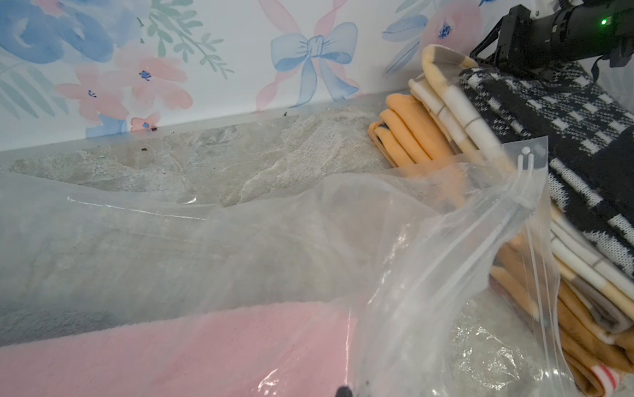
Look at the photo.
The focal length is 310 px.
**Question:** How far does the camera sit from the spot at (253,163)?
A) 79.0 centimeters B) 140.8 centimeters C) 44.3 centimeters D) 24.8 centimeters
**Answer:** C) 44.3 centimeters

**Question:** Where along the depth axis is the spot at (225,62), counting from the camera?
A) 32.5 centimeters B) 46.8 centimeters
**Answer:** B) 46.8 centimeters

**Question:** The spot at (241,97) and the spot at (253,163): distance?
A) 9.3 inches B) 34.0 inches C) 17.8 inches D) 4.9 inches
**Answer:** D) 4.9 inches

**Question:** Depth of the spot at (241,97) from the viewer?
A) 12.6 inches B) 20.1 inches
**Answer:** B) 20.1 inches

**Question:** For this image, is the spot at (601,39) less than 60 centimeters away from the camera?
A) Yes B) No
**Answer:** A) Yes

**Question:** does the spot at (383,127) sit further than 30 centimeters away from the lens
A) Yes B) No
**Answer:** A) Yes

